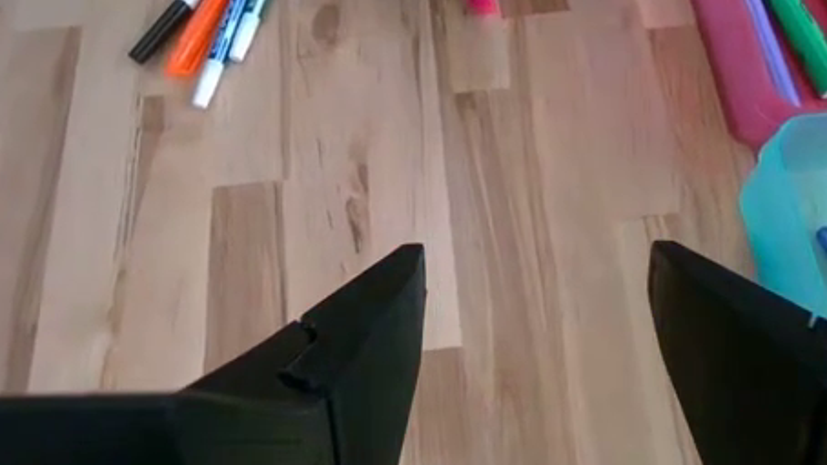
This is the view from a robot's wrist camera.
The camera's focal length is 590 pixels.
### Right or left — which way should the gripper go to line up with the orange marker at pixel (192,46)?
Left

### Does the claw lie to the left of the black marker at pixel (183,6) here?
No

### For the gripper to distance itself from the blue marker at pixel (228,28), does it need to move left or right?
Right

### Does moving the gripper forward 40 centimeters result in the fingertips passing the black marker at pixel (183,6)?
Yes

